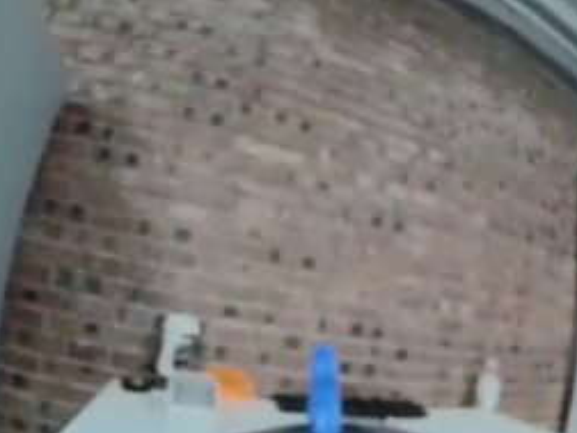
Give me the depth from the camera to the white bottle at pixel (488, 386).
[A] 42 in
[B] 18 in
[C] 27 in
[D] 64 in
A

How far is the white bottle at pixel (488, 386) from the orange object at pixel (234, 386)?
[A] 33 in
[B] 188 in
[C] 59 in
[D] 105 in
A

